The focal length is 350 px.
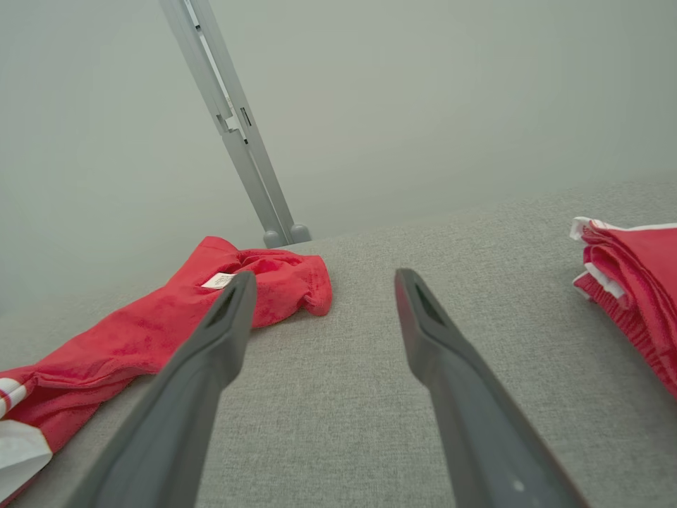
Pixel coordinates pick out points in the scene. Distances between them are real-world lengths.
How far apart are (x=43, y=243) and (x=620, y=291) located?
1.101 m

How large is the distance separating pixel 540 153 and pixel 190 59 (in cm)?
65.4

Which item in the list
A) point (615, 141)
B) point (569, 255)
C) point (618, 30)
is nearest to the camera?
point (569, 255)

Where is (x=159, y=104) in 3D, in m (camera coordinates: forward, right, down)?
(0.641, -0.342, -0.288)

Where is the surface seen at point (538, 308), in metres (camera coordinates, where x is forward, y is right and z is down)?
(0.245, 0.135, 0.037)

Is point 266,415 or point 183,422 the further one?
point 266,415

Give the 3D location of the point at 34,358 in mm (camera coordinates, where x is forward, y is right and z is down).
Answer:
(364, -345, 119)

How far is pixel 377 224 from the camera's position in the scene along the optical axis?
0.757 metres

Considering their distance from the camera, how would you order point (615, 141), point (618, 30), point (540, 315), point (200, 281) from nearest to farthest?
point (540, 315) → point (200, 281) → point (618, 30) → point (615, 141)

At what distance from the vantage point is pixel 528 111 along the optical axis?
61.6cm

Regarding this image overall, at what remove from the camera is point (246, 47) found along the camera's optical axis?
1.910 ft

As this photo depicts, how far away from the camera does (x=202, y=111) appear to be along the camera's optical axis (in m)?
0.646

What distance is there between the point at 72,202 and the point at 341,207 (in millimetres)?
624

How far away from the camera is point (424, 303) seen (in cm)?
9.9

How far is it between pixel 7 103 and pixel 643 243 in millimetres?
1000

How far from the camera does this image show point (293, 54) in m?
0.585

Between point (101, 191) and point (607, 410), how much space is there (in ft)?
2.953

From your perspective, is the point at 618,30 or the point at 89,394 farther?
the point at 618,30

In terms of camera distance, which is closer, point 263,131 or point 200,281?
point 200,281

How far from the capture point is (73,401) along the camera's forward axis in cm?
24.5

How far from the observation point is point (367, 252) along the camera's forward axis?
0.369 meters

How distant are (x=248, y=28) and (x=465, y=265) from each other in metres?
0.534

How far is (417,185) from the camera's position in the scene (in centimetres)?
70.3
